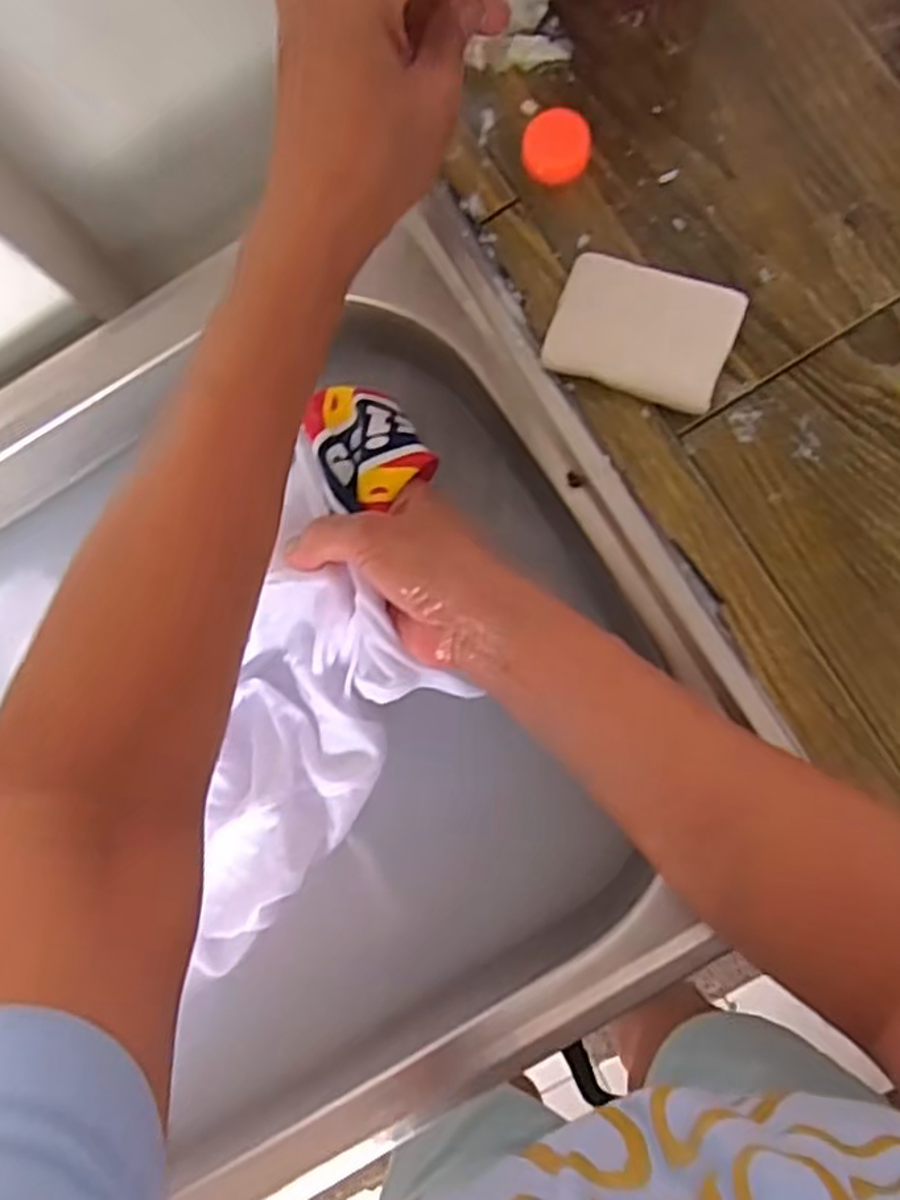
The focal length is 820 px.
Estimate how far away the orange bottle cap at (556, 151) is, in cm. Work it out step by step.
Endpoints: (556, 107), (556, 186)
Real size ≈ 3.8 cm
Size in the image = 186 − 107 = 79 px
Depth = focal length × real size / size in the image = 820 × 3.8 / 79 = 39.4 cm
